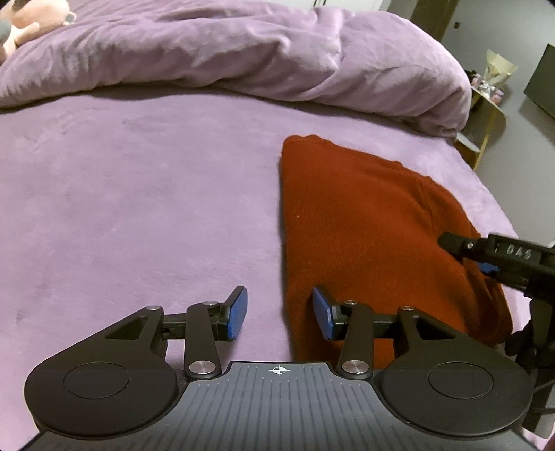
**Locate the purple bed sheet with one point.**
x=139, y=194

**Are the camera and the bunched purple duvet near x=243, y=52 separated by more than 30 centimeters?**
yes

